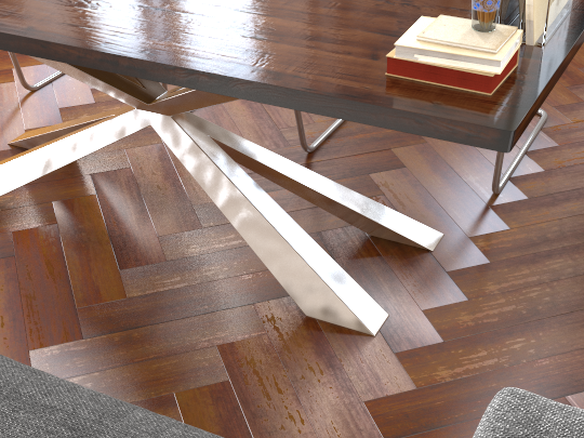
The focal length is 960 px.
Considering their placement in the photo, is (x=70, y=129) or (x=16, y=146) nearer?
(x=70, y=129)

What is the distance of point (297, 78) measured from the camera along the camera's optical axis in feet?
6.15

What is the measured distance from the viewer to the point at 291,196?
296 centimetres

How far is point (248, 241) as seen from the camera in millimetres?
2530

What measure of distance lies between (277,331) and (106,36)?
2.73 ft

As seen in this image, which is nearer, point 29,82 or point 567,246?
point 567,246

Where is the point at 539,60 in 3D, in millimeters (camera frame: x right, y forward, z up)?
(494, 1926, 318)

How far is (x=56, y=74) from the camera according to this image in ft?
12.4

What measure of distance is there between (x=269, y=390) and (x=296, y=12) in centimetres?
87

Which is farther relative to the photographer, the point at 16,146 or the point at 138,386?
the point at 16,146

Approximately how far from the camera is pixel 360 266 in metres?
2.64

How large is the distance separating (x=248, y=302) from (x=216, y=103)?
522mm

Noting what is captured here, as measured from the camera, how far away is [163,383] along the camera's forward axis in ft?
7.38

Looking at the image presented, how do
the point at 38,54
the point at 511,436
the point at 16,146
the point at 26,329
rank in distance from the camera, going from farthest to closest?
the point at 16,146, the point at 26,329, the point at 38,54, the point at 511,436

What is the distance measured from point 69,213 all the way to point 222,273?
1.91ft

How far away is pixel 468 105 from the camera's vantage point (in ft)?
5.76

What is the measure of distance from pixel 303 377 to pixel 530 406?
1.07 meters

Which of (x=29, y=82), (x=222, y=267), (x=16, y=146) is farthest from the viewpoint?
(x=29, y=82)

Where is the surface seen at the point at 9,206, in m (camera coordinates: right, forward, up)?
(-0.87, 2.95, 0.04)

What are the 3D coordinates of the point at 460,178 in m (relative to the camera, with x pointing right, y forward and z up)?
(0.53, 3.04, 0.13)

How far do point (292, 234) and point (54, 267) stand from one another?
685 millimetres

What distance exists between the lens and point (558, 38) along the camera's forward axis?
79.6 inches

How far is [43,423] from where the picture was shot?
1.60m
